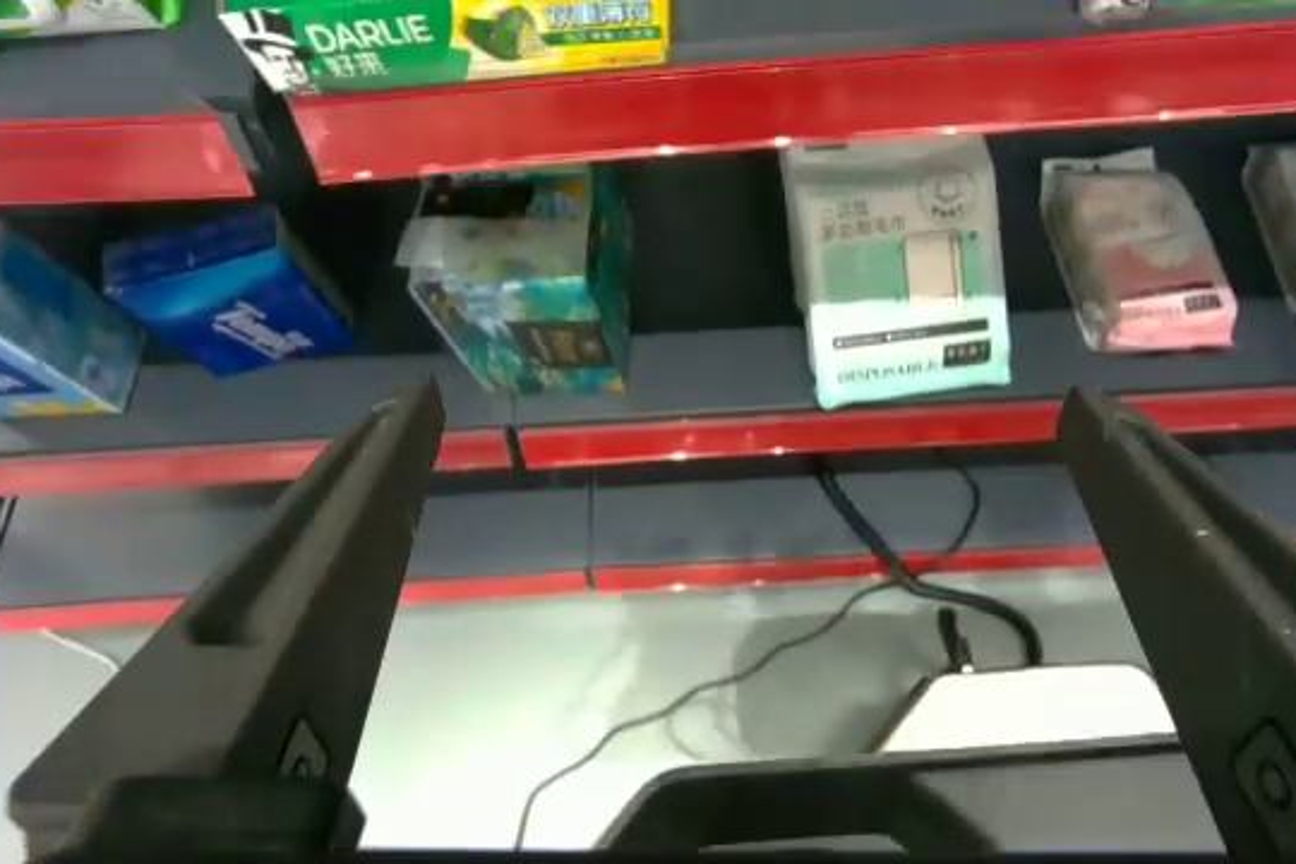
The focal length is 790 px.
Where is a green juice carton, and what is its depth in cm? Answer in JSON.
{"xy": [327, 46], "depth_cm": 33.7}
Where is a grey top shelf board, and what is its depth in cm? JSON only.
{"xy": [716, 373], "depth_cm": 73.5}
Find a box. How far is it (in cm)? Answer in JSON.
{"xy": [34, 344], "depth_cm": 65.9}
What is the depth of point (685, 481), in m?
1.091
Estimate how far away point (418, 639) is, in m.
1.169
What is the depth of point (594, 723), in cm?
113.1
